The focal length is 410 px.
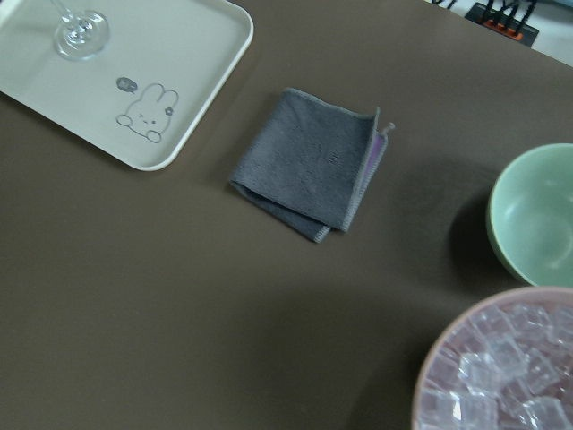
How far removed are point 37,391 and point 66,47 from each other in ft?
1.214

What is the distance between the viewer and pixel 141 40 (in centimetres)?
47.1

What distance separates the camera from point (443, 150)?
420 millimetres

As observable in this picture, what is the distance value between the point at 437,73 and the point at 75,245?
0.417 m

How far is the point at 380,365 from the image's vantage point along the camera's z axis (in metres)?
0.374

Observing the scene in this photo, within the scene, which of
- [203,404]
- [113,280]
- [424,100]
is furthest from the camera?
[424,100]

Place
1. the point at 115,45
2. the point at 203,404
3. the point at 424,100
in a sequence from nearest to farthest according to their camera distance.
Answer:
the point at 203,404
the point at 424,100
the point at 115,45

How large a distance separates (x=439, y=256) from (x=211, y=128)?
0.867ft

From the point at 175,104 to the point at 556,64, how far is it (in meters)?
0.409

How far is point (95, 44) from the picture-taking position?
474mm

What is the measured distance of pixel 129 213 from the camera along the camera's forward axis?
1.390 ft

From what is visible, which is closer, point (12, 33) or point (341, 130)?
point (341, 130)

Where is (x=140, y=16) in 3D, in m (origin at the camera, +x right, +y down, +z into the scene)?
(-0.171, -0.228, 0.479)

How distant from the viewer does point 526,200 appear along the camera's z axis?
0.394 meters

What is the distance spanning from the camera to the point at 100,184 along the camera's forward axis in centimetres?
43.4

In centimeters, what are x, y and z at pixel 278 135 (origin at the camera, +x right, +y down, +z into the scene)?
(-0.9, -8.0, 42.4)

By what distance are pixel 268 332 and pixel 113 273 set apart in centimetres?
16.4

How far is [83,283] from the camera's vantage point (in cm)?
40.9

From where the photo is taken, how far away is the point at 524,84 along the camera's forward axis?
0.431 meters

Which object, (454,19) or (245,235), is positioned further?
(454,19)

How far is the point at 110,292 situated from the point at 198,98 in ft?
0.724

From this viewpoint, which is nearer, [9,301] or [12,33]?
[9,301]

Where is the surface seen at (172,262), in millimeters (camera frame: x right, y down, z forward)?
(-114, 48, 409)
